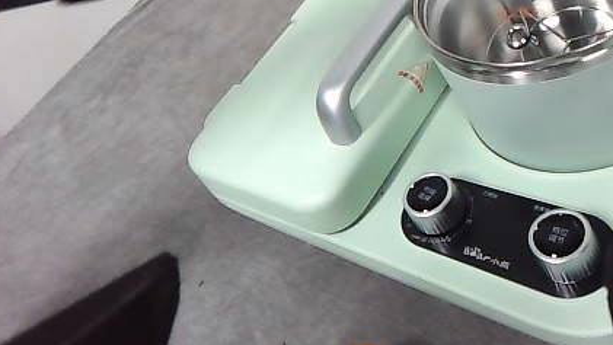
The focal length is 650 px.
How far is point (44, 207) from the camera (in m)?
0.697
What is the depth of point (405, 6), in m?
0.444
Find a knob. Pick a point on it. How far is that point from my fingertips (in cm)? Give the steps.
Where the fingertips would meet: pixel (396, 272), depth ≈ 12.3 cm
Knob: pixel (562, 239), depth ≈ 34.1 cm
Ahead = object depth - fingertip depth = 34.1 - 12.3 = 21.8 cm
Right of the fingertips ≈ 8.8 cm
Down from the fingertips ≈ 3.5 cm
Straight-line distance = sqrt(ahead^2 + right^2 + down^2) = sqrt(21.8^2 + 8.8^2 + 3.5^2) = 23.8 cm
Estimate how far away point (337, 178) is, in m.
0.421
